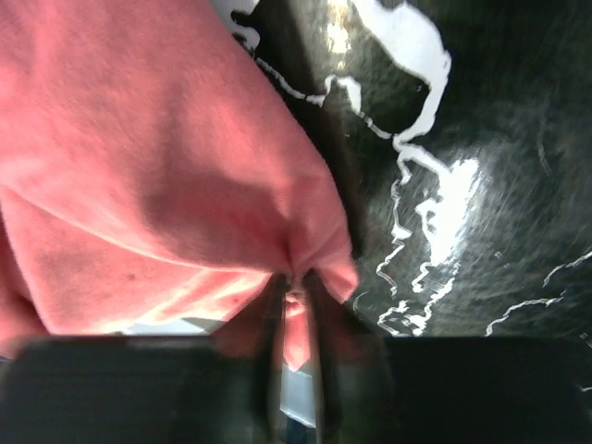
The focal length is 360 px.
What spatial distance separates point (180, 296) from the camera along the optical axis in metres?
0.140

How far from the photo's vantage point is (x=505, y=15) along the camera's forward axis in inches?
2.76

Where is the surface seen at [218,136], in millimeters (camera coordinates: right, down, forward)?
(-22, -24, 99)

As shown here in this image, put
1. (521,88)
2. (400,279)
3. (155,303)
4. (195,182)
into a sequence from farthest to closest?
(400,279) > (155,303) > (195,182) > (521,88)

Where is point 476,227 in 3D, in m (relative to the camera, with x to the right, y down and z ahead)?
(0.057, 0.000, 0.116)

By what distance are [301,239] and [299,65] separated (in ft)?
0.184

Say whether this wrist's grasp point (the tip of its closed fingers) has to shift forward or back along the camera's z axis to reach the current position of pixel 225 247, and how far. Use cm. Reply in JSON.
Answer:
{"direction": "back", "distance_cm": 3.6}

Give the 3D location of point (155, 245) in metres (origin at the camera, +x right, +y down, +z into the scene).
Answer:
(-0.041, 0.006, 0.102)

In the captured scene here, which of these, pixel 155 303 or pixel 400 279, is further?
pixel 400 279

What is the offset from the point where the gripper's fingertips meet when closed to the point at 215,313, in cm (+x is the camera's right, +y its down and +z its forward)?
(-3.7, 2.1, 1.7)

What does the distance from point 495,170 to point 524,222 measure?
0.022 m

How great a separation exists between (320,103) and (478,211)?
0.192 feet

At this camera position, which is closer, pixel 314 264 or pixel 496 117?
pixel 496 117

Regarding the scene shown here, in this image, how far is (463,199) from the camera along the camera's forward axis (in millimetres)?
110

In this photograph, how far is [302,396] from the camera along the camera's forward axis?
484 mm

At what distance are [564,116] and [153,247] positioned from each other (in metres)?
0.108

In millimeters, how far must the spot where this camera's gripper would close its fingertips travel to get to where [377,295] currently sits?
53

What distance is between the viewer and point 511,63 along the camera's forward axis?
0.076 meters

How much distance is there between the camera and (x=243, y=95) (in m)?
0.095

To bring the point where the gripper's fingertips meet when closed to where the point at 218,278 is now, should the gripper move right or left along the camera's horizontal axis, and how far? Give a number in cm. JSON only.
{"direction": "left", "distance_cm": 2.9}

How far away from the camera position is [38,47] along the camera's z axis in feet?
0.255

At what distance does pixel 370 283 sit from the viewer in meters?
0.174

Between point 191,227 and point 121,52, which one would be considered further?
point 191,227

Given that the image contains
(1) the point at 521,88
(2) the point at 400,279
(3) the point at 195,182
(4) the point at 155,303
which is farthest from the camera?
(2) the point at 400,279

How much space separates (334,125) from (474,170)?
42 millimetres

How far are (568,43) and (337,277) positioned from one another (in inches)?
4.14

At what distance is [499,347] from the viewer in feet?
0.110
